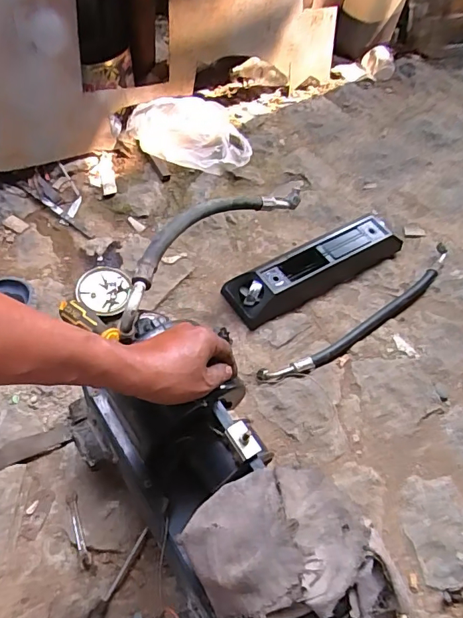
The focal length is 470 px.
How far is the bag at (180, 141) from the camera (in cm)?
107.0
